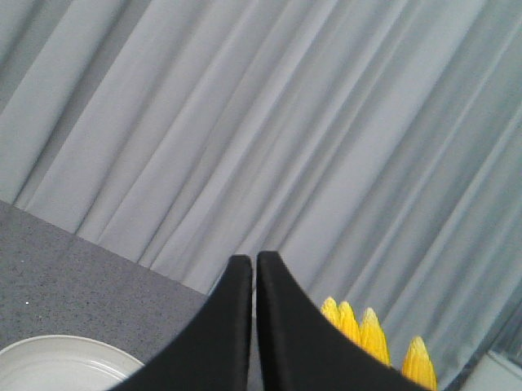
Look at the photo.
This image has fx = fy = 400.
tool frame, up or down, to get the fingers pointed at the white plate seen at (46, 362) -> Down
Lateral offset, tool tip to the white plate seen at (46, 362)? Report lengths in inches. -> Left: 7.9in
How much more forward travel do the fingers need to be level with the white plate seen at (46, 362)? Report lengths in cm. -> 21.1cm
